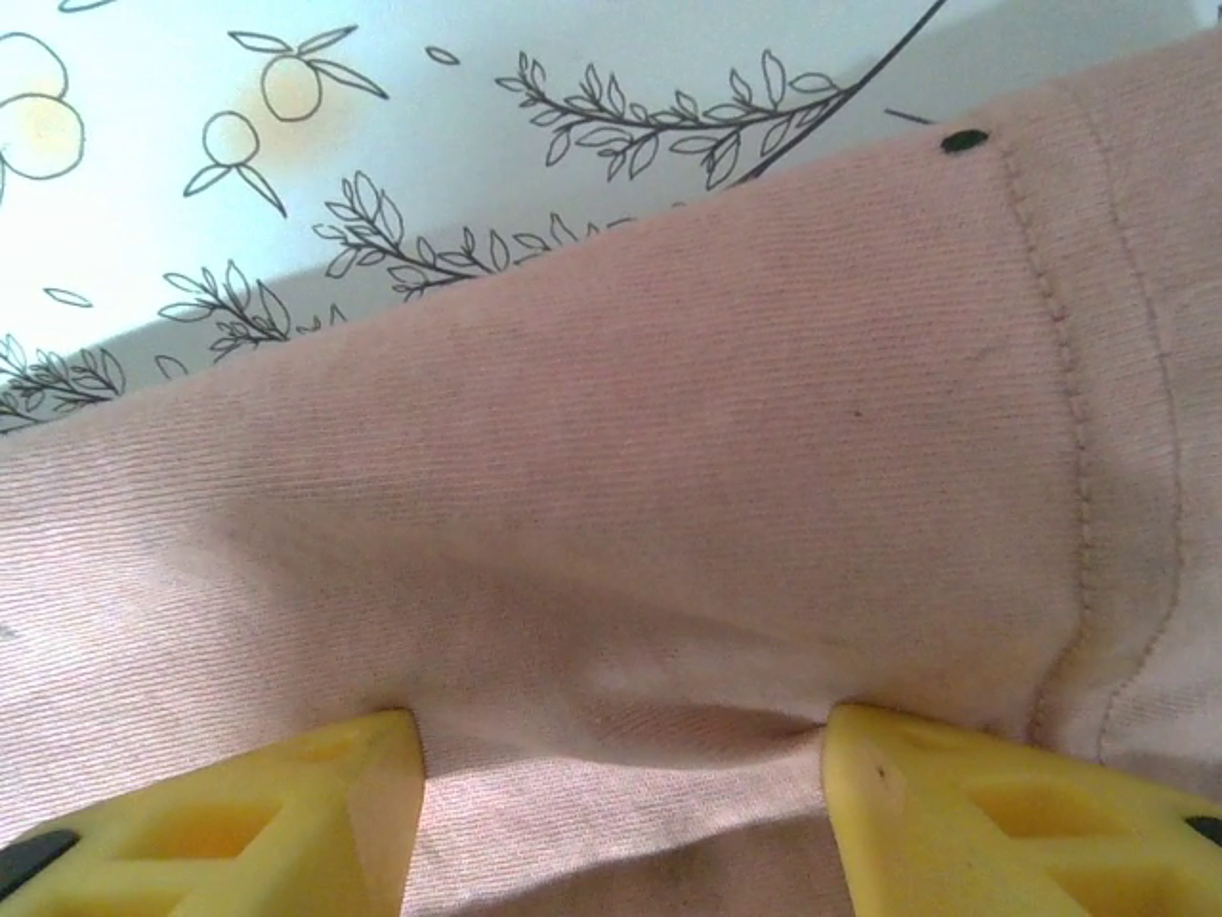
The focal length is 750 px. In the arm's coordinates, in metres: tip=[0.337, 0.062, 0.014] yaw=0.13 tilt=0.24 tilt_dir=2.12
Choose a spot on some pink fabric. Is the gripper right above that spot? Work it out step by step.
Pink fabric: at (854, 428)
Where the gripper would land: (626, 742)
Gap right in the image ≈ 0.024 m
Gap up in the image ≈ 0.041 m
Image right, in the arm's axes = (cos(yaw), sin(yaw)) = (cos(0.13), sin(0.13)) = (0.992, 0.130)
Image up, in the arm's axes = (-sin(yaw), cos(yaw)) = (-0.130, 0.992)
Move = gap right × image right + gap up × image up = 0.024 × (0.992, 0.130) + 0.041 × (-0.130, 0.992) = (0.018, 0.044) m
Goal = tip + move = (0.337, 0.062) + (0.018, 0.044) = (0.355, 0.106) m
Distance to move = √(0.018² + 0.044²) = 0.048 m
Lined up (within 0.02 m)? 0.048 ≥ 0.02, so no
